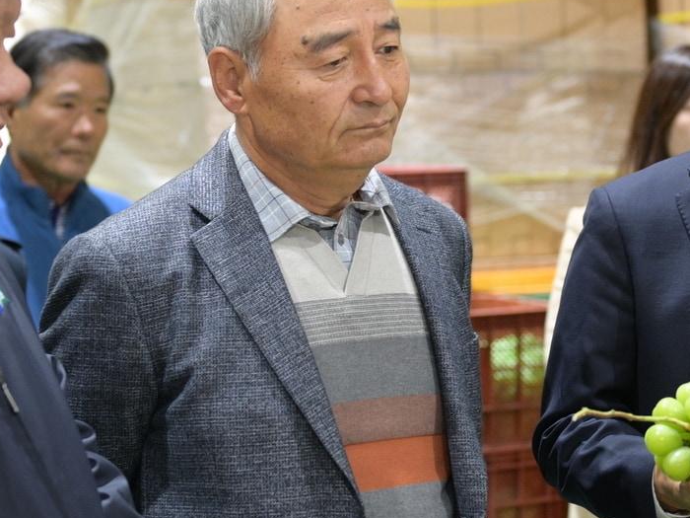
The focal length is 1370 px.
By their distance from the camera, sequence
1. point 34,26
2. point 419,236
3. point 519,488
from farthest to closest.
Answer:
point 34,26 > point 519,488 > point 419,236

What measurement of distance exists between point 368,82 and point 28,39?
2.05 m

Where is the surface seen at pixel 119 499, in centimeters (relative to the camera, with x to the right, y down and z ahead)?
(-26, 27, 155)

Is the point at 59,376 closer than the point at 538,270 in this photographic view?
Yes

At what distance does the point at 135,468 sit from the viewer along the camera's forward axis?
5.92ft

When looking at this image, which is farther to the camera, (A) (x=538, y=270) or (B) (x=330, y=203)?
(A) (x=538, y=270)

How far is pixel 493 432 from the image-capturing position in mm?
3227

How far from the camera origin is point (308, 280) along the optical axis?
6.03 ft

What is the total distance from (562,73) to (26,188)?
7.13ft

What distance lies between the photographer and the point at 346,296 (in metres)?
1.84

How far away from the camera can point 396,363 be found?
6.03 feet

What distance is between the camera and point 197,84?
14.6 ft

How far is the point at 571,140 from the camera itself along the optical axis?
4.93 meters

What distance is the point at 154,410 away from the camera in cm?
178

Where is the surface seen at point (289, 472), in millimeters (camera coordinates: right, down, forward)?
(-70, 268, 1722)

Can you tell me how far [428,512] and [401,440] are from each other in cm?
10

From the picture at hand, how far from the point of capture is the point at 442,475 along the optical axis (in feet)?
6.07

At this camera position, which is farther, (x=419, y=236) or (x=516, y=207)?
(x=516, y=207)

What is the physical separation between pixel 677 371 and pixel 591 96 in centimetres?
322

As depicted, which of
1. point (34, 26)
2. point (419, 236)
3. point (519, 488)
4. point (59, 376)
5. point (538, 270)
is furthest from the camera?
point (34, 26)

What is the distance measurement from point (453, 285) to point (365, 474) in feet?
1.08

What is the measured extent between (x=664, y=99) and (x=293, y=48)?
196 centimetres

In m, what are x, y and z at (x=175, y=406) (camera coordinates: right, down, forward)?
(-0.22, 0.19, 1.74)
